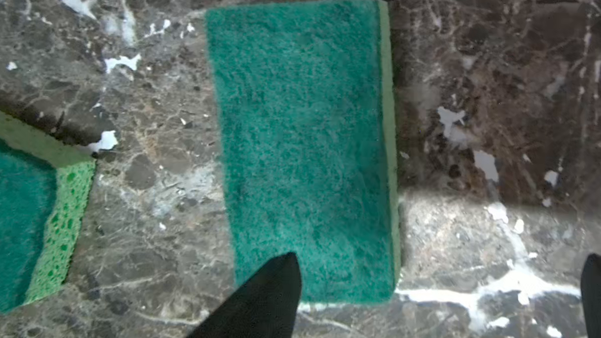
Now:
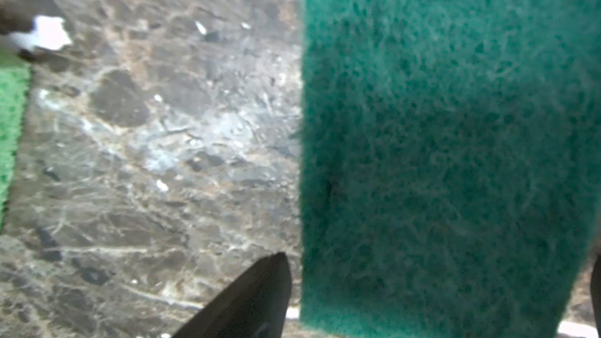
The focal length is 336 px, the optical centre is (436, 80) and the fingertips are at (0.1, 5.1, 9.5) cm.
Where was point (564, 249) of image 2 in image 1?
[368, 203]
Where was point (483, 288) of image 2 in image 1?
[333, 242]
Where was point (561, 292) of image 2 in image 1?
[379, 235]
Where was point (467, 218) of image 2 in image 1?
[313, 195]
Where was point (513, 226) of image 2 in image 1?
[338, 195]
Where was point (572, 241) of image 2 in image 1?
[372, 197]
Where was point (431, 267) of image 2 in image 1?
[301, 233]
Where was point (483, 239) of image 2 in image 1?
[324, 206]
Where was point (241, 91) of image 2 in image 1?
[205, 154]
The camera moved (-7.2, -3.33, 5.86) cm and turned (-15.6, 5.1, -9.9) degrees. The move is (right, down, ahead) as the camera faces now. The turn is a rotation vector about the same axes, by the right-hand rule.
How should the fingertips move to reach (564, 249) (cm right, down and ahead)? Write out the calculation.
In image 1: (368, 203)
Lens distortion: small
With the camera's turn undone = (368, 203) rotated by (15.6, -5.1, 9.9) degrees = (329, 93)
Disparity in x = 329 - 564 = -235 px
Pixels from centre = 329 - 436 = -107 px
Depth = (focal length * move right - pixels from centre * move ahead) / disparity = (336 * (-7.2) - (-107) * 5.86) / (-235) = (-2419.2 - (-627.02)) / (-235) = -1792.18 / (-235) = 7.6 cm
Right of the camera ≈ 2.9 cm
Down from the camera ≈ 3.6 cm
From the fingertips = (right, down, depth) - fingertips = (2.9, 3.6, 7.6) - (0.1, 5.1, 9.5) = (2.8, -1.5, -1.9) cm
Between the fingers? no
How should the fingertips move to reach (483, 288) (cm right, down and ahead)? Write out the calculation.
In image 1: (333, 242)
Lens distortion: small
With the camera's turn undone = (333, 242) rotated by (15.6, -5.1, 9.9) degrees = (291, 123)
Disparity in x = 291 - 483 = -192 px
Pixels from centre = 291 - 436 = -145 px
Depth = (focal length * move right - pixels from centre * move ahead) / disparity = (336 * (-7.2) - (-145) * 5.86) / (-192) = (-2419.2 - (-849.7)) / (-192) = -1569.5 / (-192) = 8.2 cm
Right of the camera ≈ 1.1 cm
Down from the camera ≈ 4.7 cm
From the fingertips = (right, down, depth) - fingertips = (1.1, 4.7, 8.2) - (0.1, 5.1, 9.5) = (1.0, -0.4, -1.3) cm
Between the fingers? yes
